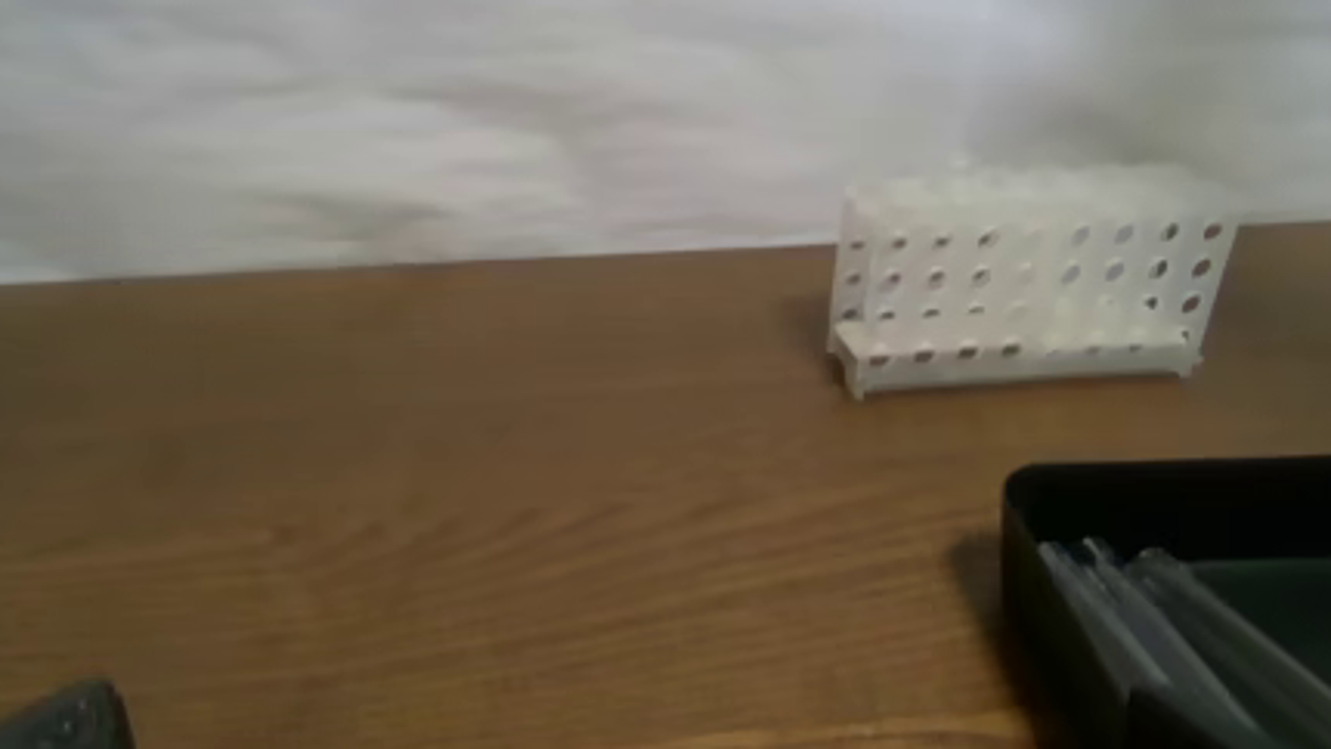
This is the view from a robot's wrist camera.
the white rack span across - 0.099 m
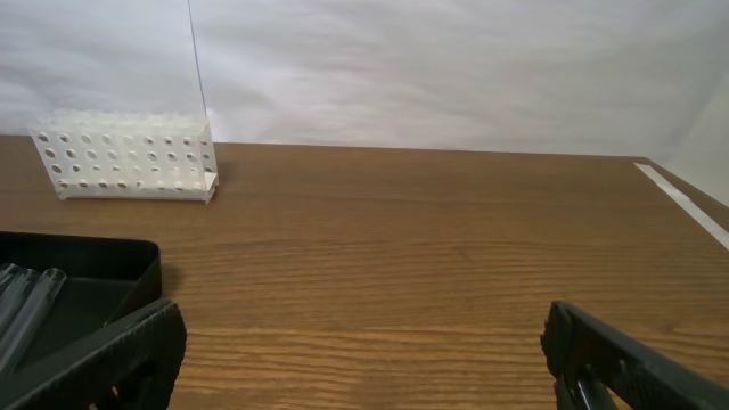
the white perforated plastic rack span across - 0.099 m
